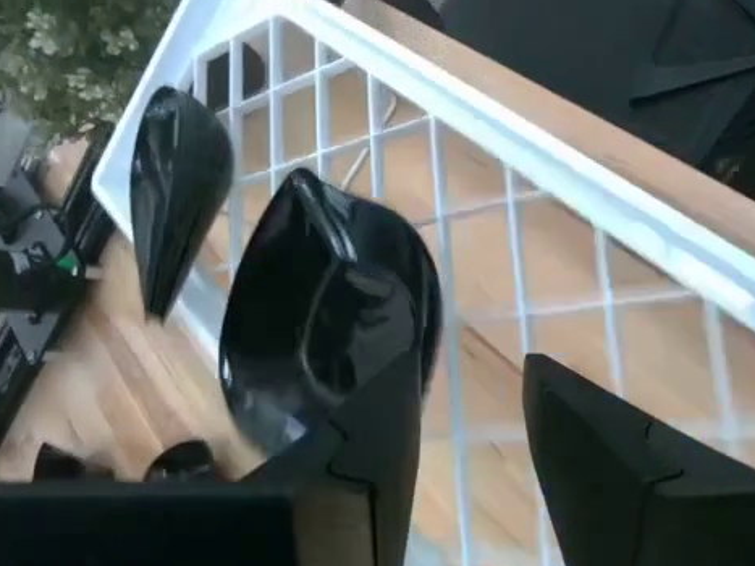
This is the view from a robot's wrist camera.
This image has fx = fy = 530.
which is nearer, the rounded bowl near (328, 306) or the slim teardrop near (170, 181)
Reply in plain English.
Weighing the rounded bowl near (328, 306) against the slim teardrop near (170, 181) for camera distance, the nearer is the rounded bowl.
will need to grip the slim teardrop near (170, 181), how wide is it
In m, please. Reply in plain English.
The slim teardrop near (170, 181) is roughly 0.037 metres across.
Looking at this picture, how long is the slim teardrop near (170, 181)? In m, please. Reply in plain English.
The real-world length of the slim teardrop near (170, 181) comes to approximately 0.090 metres.
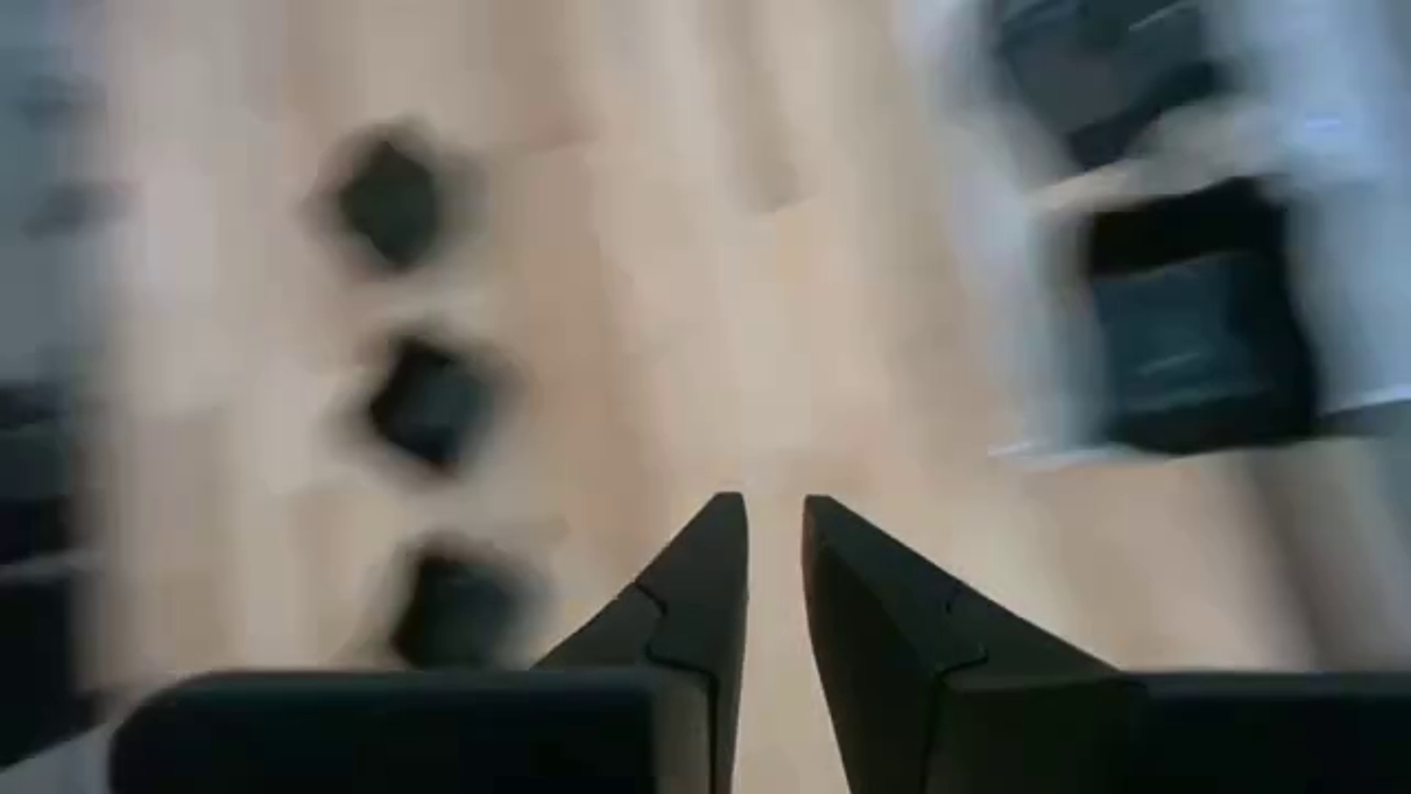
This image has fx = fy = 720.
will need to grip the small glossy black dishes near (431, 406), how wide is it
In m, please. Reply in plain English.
The small glossy black dishes near (431, 406) is roughly 0.069 metres across.
